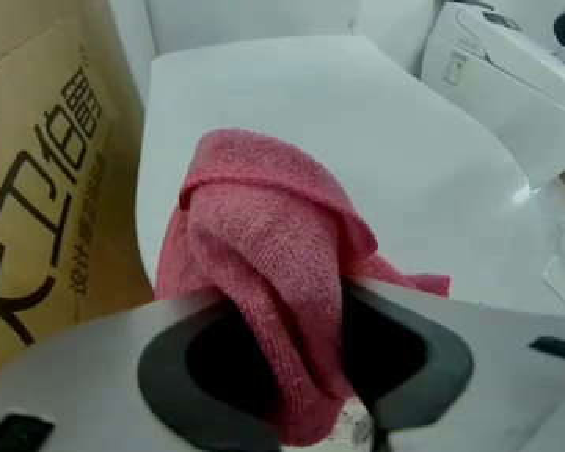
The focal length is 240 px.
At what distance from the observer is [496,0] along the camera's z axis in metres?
0.452

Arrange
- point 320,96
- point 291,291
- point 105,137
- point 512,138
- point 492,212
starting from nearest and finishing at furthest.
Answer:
point 291,291 → point 492,212 → point 320,96 → point 105,137 → point 512,138

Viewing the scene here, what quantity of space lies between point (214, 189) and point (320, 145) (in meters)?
0.146

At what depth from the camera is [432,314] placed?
0.223 feet

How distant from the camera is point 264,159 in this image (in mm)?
89

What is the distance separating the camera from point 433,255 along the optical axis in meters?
0.163

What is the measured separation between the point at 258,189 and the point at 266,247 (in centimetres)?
2.1

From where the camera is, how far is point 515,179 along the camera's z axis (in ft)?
0.595

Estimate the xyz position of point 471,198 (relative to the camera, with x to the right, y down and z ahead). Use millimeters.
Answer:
(174, -16, 181)

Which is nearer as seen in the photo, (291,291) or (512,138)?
(291,291)

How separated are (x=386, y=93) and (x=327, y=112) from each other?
0.098m

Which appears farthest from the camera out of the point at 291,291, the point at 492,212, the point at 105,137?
the point at 105,137

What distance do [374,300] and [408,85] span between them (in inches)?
12.40

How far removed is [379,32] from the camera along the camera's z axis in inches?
21.89

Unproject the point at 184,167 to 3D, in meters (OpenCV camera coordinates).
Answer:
(-0.082, -0.046, 0.187)

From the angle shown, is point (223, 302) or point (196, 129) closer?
point (223, 302)

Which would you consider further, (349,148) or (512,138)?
(512,138)

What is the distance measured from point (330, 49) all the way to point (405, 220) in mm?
289

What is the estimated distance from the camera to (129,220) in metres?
0.324

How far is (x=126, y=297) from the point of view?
26.7cm

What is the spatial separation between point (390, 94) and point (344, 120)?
0.092 meters

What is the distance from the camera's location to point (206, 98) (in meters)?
0.227

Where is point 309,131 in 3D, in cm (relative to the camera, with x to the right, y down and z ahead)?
(2.6, -9.0, 21.3)
